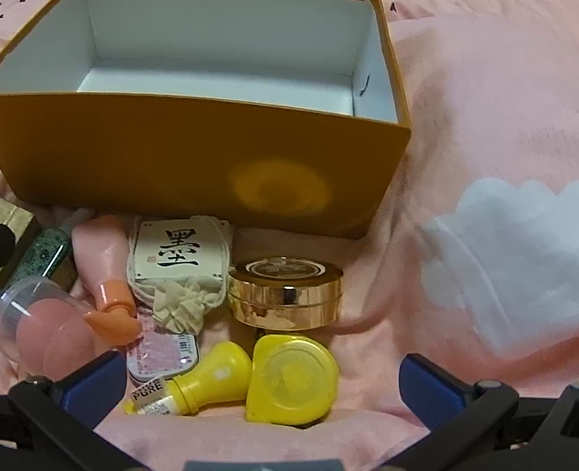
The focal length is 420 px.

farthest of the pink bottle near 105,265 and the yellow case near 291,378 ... pink bottle
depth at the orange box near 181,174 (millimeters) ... 272
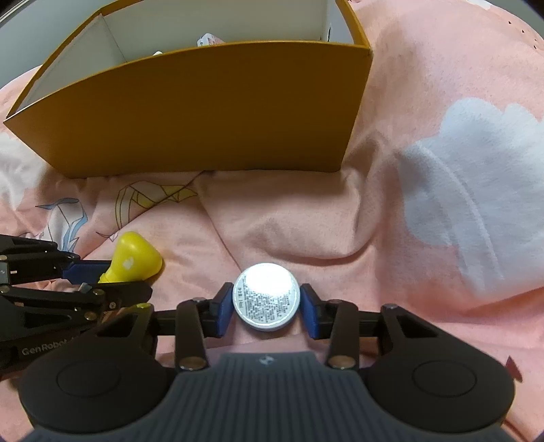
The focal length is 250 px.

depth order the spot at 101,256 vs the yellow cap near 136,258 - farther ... spot at 101,256
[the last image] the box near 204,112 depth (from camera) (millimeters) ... 142
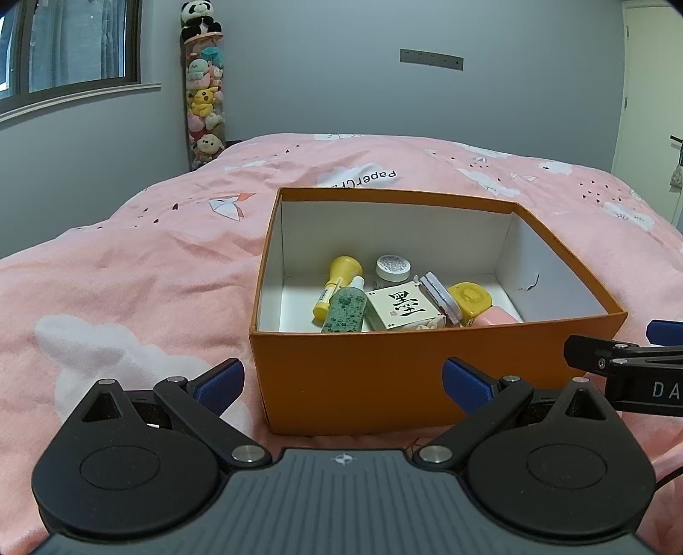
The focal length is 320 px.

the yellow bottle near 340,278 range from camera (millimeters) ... 341
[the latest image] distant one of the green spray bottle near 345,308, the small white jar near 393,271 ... small white jar
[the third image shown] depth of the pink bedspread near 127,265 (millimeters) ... 245
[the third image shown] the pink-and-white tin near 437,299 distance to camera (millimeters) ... 310
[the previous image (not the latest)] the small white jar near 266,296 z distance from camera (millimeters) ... 131
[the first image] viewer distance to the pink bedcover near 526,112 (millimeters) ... 237
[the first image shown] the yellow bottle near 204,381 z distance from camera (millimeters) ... 232
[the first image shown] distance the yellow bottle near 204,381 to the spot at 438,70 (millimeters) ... 291
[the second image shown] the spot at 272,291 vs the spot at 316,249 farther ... spot at 316,249
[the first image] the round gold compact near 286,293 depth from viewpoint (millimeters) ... 243
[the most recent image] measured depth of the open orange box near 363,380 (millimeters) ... 188
